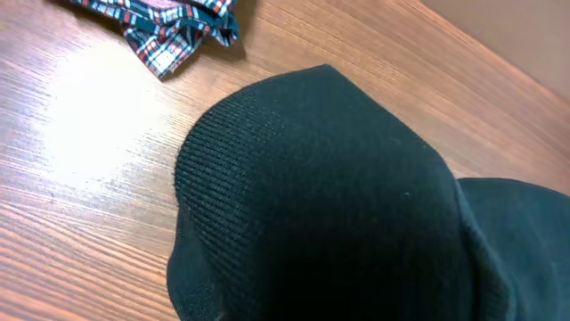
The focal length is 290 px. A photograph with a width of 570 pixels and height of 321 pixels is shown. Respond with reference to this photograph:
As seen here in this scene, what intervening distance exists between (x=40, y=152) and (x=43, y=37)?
0.126 metres

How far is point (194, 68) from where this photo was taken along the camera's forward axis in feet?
1.168

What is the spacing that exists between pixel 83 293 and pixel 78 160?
13.8cm

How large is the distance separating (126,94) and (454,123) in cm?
48.2

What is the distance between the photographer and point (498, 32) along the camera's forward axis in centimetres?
48.1

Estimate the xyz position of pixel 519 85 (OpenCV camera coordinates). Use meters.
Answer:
(0.433, -0.141, 0.529)

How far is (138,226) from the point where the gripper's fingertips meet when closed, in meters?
0.277

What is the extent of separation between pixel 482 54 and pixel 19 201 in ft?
2.284

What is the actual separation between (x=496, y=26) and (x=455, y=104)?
0.476 feet

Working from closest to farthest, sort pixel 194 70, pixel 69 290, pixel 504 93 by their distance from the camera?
pixel 69 290 → pixel 194 70 → pixel 504 93

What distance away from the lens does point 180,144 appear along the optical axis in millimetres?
340

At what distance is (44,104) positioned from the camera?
0.997ft

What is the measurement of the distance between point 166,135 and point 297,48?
211 mm

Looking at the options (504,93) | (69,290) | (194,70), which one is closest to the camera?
(69,290)

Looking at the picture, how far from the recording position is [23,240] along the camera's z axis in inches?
11.24

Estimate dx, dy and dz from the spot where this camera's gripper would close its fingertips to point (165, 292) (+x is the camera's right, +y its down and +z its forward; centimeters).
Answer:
(-13.2, 11.2, 22.2)

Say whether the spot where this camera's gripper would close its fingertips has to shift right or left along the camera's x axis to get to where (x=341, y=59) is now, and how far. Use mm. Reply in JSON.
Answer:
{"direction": "right", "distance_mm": 83}

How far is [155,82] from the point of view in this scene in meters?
0.341

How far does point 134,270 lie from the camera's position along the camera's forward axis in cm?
31.0

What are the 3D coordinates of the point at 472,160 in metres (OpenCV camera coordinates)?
(0.308, -0.001, 0.473)

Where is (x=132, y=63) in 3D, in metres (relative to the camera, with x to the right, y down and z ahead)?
(-0.179, -0.114, 0.335)

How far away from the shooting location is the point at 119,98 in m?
0.327

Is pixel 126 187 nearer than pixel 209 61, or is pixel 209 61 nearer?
pixel 126 187

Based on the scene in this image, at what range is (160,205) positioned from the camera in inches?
12.84

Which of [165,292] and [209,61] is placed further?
[209,61]

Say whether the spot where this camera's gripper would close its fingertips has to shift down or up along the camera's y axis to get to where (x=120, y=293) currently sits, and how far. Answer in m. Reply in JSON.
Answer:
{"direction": "down", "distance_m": 0.107}

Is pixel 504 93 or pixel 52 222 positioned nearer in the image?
pixel 52 222
